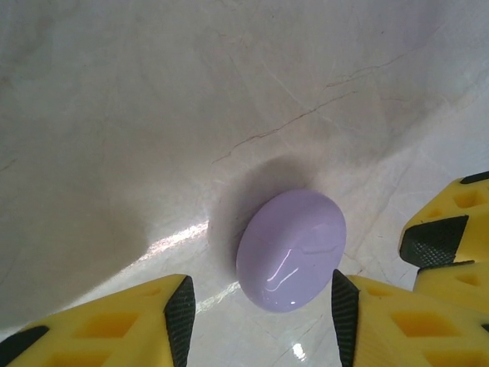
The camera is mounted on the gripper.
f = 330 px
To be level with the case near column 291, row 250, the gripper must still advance 2 centimetres.
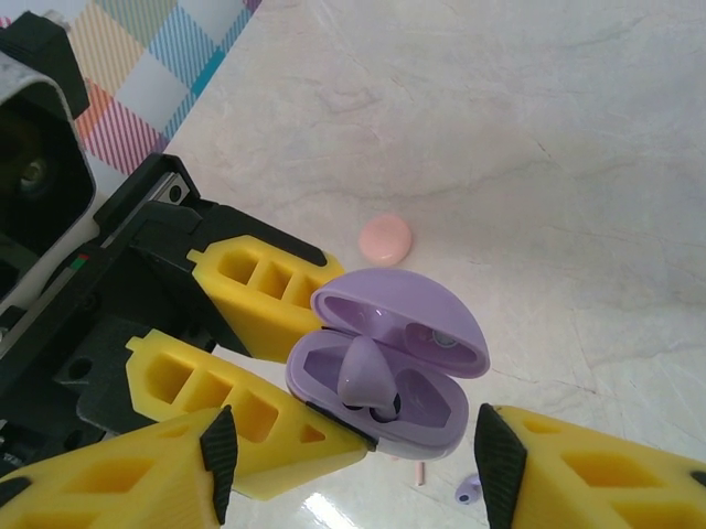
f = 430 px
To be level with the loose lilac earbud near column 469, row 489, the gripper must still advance 13 centimetres.
